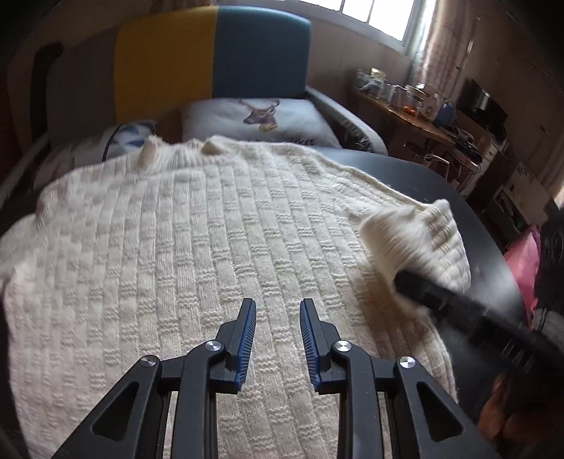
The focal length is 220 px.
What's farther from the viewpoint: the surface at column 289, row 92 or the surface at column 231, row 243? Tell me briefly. The surface at column 289, row 92, by depth.
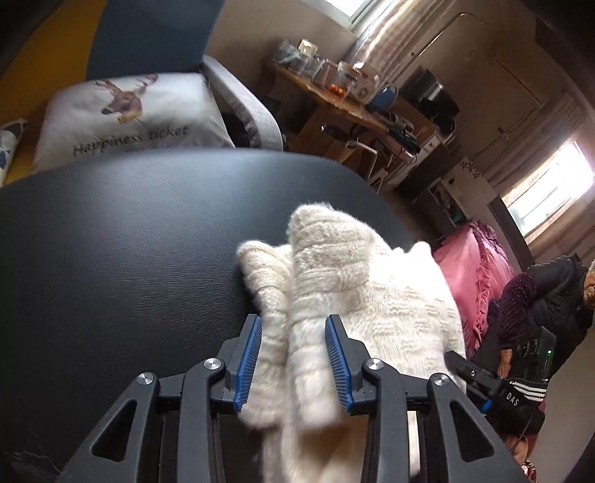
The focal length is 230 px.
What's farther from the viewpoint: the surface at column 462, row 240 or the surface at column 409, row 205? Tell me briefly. The surface at column 409, row 205, by depth.
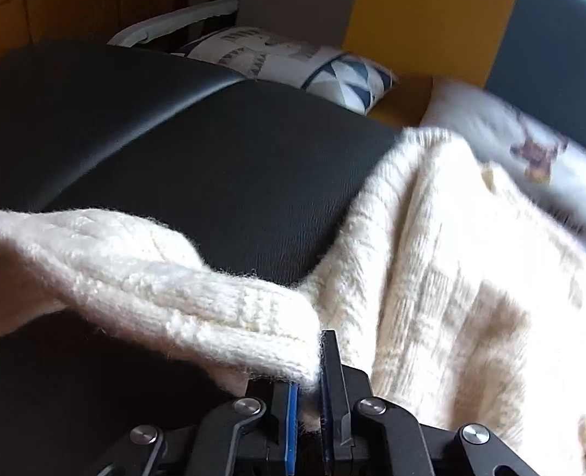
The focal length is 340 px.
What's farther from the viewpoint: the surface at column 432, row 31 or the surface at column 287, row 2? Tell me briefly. The surface at column 287, row 2, by depth.
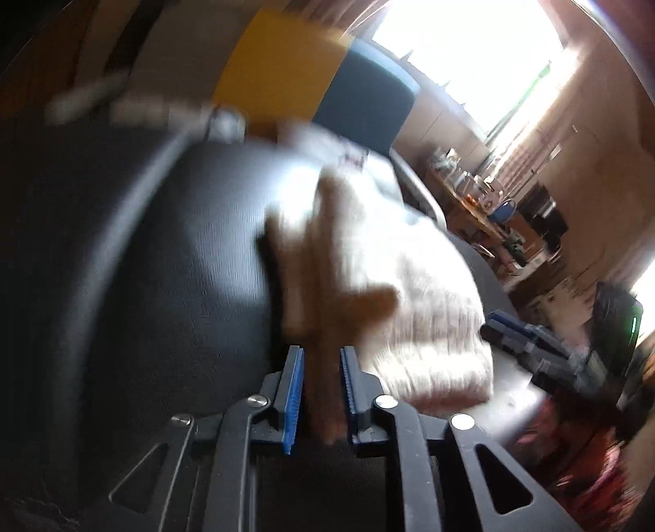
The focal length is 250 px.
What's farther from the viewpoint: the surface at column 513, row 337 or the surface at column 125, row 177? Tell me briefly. The surface at column 125, row 177, by depth.
